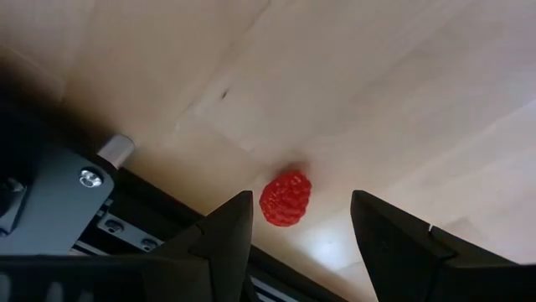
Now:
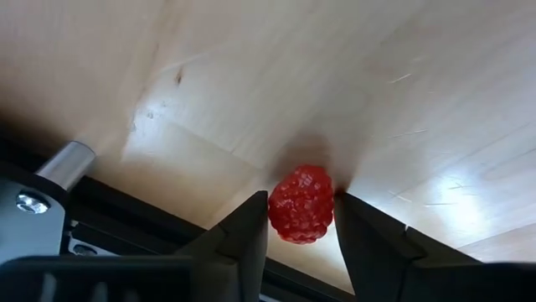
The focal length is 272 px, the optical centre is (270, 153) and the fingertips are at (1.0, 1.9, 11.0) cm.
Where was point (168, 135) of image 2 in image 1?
[203, 135]
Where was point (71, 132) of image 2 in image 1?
[119, 127]
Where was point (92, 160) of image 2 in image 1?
[132, 151]
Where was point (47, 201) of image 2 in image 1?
[103, 178]
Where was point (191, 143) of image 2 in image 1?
[219, 142]
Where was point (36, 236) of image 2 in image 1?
[79, 210]
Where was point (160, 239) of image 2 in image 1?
[173, 221]
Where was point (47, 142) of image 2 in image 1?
[95, 133]
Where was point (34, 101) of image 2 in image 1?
[100, 99]
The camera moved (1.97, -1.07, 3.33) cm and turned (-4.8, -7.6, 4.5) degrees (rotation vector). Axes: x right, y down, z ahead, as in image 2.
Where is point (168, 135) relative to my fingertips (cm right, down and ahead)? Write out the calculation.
Match in image 1: (203, 135)
Lens distortion: small
With the camera's turn undone = (203, 135) rotated by (4.8, 7.6, -4.5) degrees = (238, 116)
Disparity in x = 238 − 168 = 70 px
Pixels from centre = 238 − 270 = -32 px
Depth = (focal length × move right − pixels from centre × move ahead) ÷ disparity = (272 × 1.97 − (-32) × 3.33) ÷ 70 = (535.84 − (-106.56)) ÷ 70 = 642.4 ÷ 70 = 9.2 cm
Right of the camera = (x − centre x) × depth ÷ focal length = (168 − 270) × 9.2 ÷ 272 = -3.4 cm
Down from the camera = (y − centre y) × depth ÷ focal length = (135 − 153) × 9.2 ÷ 272 = -0.6 cm
From the fingertips = (right, down, depth) − fingertips = (-3.4, -0.6, 9.2) − (1.0, 1.9, 11.0) = (-4.4, -2.5, -1.8) cm
Between the fingers? no
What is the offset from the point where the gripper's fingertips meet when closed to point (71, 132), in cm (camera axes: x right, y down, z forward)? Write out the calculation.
Match in image 1: (119, 127)
Lens distortion: small
With the camera's turn undone = (119, 127) rotated by (4.8, 7.6, -4.5) degrees = (160, 116)
Disparity in x = 160 − 71 = 89 px
Pixels from centre = 160 − 270 = -110 px
Depth = (focal length × move right − pixels from centre × move ahead) ÷ disparity = (272 × 1.97 − (-110) × 3.33) ÷ 89 = (535.84 − (-366.3)) ÷ 89 = 902.14 ÷ 89 = 10.1 cm
Right of the camera = (x − centre x) × depth ÷ focal length = (71 − 270) × 10.1 ÷ 272 = -7.4 cm
Down from the camera = (y − centre y) × depth ÷ focal length = (132 − 153) × 10.1 ÷ 272 = -0.8 cm
From the fingertips = (right, down, depth) − fingertips = (-7.4, -0.8, 10.1) − (1.0, 1.9, 11.0) = (-8.4, -2.7, -0.9) cm
Between the fingers? no
